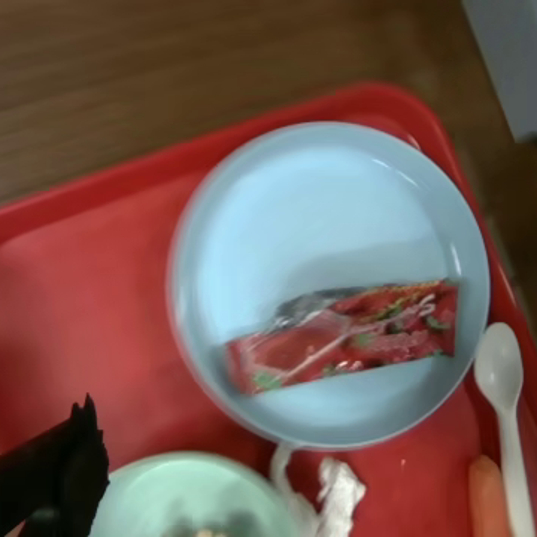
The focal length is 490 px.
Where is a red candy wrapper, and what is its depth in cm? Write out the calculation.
Pixel: (354, 328)
Opposite edges: (229, 354), (457, 309)
Span in pixels = sqrt((457 - 229)^2 + (354 - 309)^2) = 232 px
True span ≈ 14.0 cm
Depth = focal length * true span / span in pixels = 490 * 14.0 / 232 = 29.6 cm
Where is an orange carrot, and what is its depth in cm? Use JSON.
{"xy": [487, 485], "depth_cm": 29.1}
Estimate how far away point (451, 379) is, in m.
0.286
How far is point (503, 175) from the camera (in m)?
0.332
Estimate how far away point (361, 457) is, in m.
0.290
